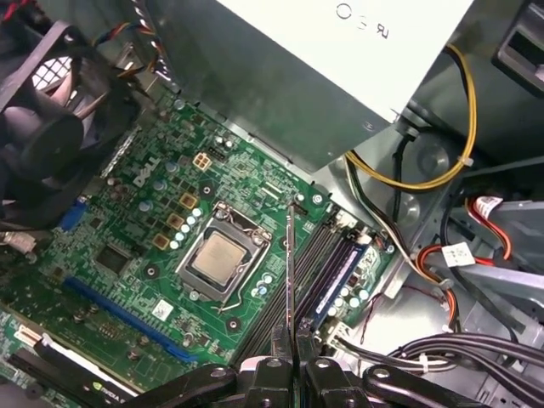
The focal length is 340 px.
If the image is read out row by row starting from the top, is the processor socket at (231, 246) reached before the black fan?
no
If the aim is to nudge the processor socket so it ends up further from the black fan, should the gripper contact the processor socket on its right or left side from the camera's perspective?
left
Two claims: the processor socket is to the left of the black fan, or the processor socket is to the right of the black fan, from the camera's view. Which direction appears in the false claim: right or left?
left
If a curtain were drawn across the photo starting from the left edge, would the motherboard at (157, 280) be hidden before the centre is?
yes
